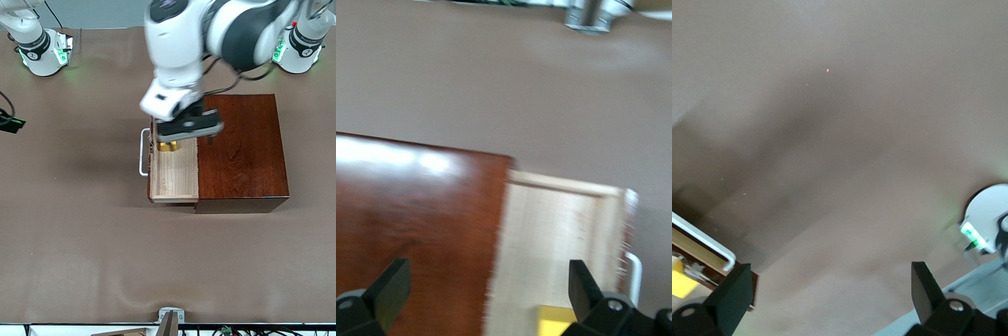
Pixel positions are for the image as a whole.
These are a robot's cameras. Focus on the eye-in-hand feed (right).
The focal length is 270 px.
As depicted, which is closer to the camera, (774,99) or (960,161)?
(774,99)

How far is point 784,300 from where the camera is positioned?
0.76m

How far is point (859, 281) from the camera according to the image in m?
0.76

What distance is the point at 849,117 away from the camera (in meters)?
0.54

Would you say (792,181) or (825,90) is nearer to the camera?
(825,90)

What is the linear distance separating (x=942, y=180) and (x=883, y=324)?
0.54 m

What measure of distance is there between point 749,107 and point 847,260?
451mm

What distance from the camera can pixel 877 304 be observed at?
2.662 feet

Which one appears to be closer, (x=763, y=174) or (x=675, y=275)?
(x=675, y=275)

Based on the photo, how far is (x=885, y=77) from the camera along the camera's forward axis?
506mm

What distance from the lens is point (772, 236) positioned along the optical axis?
0.65 metres

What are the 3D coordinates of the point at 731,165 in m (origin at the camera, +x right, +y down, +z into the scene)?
(-0.219, -0.005, 0.557)

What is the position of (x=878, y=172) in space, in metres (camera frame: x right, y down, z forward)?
(0.085, 0.012, 0.601)

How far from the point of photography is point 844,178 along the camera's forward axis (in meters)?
0.60

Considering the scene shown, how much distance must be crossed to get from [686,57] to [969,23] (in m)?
0.49

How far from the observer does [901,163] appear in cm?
59.4

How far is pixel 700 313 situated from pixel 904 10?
0.51 metres
